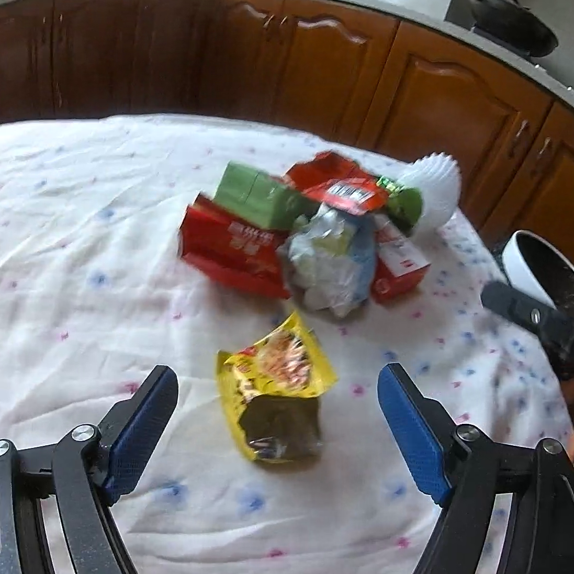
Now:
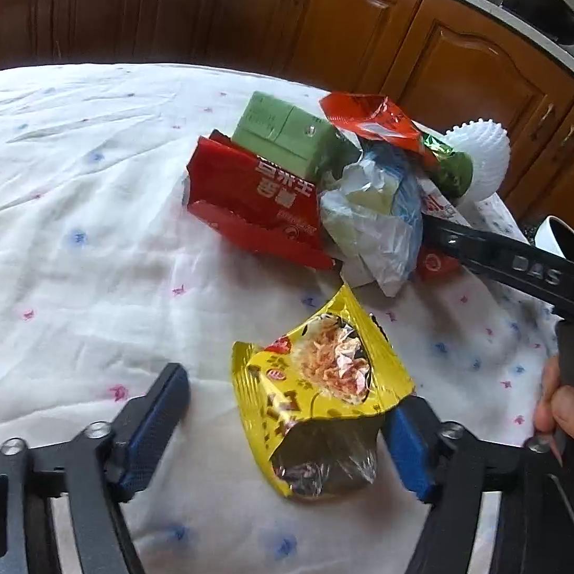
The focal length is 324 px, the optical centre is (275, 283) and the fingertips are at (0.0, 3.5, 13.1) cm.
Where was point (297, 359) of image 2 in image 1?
[260, 360]
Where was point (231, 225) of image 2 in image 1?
[213, 270]
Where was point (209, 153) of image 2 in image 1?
[194, 218]
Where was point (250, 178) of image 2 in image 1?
[224, 236]
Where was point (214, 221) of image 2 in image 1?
[201, 266]
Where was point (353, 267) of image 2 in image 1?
[313, 294]
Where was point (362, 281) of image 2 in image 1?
[320, 304]
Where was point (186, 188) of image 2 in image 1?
[179, 241]
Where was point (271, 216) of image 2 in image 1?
[242, 262]
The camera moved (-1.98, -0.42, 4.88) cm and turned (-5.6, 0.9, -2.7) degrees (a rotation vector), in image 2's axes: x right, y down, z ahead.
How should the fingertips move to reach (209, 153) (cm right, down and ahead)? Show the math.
In image 1: (194, 218)
Lens distortion: too large to triangulate
Depth by eye ≈ 11.4 cm
Right of the camera ≈ -2.5 cm
Down from the camera ≈ -5.0 cm
From the fingertips = (right, down, depth) - fingertips = (-2.5, -5.0, 11.4) - (0.0, 3.5, 13.1) = (-2.5, -8.5, -1.7) cm
Between the fingers? no
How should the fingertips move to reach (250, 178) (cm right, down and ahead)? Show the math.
In image 1: (224, 236)
Lens distortion: small
With the camera's turn undone = (224, 236) rotated by (5.6, -0.9, 2.7) degrees = (221, 200)
Parallax in x = 221 - 250 = -29 px
Pixels from centre = 221 - 275 = -54 px
Depth = (focal length × move right - pixels from centre × move ahead) / parallax = (324 × (-1.98) - (-54) × 4.88) / (-29) = (-641.52 - (-263.52)) / (-29) = -378 / (-29) = 13.0 cm
Right of the camera ≈ -1.0 cm
Down from the camera ≈ -4.4 cm
From the fingertips = (right, down, depth) - fingertips = (-1.0, -4.4, 13.0) - (0.0, 3.5, 13.1) = (-1.0, -7.9, -0.1) cm
Between the fingers? no
